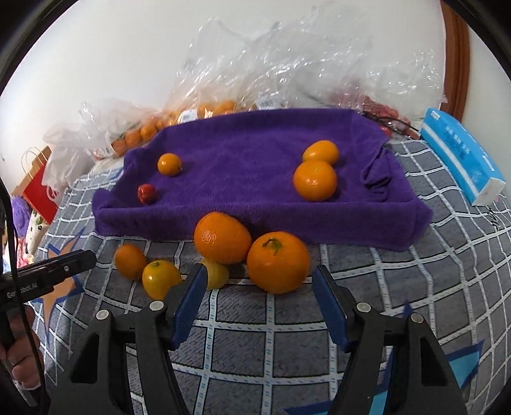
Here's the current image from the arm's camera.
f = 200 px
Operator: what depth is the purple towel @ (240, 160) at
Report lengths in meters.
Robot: about 0.244 meters
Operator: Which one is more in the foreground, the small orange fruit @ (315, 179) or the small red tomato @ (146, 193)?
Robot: the small orange fruit
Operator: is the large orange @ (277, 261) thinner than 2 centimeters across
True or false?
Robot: false
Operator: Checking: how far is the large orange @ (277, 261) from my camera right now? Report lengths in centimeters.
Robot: about 11.8 centimeters
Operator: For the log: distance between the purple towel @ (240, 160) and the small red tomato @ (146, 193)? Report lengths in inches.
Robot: about 4.9 inches
